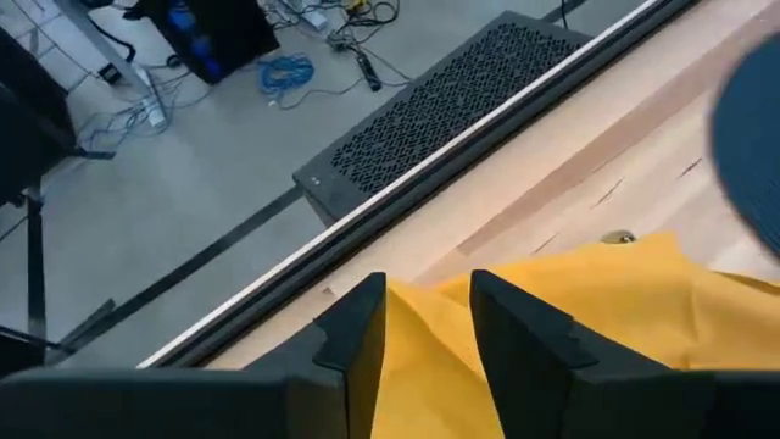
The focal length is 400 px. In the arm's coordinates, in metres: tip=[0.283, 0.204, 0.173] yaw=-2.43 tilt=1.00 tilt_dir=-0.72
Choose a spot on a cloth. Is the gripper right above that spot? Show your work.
Cloth: pixel (695, 316)
Where the gripper would land: (471, 414)
Error right in the picture ≈ 0.147 m
Error up in the picture ≈ 0.048 m
Picture right, in the arm's axes = (cos(yaw), sin(yaw)) = (cos(-2.43), sin(-2.43)) = (-0.757, -0.653)
Picture up, in the arm's axes = (-sin(yaw), cos(yaw)) = (0.653, -0.757)
Move = error right × picture right + error up × picture up = 0.147 × (-0.757, -0.653) + 0.048 × (0.653, -0.757) = (-0.080, -0.132) m
Goal = tip + move = (0.283, 0.204) + (-0.080, -0.132) = (0.203, 0.072) m
Distance to move = √((-0.080)² + (-0.132)²) = 0.154 m
Lined up (within 0.02 m)? 0.154 ≥ 0.02, so no
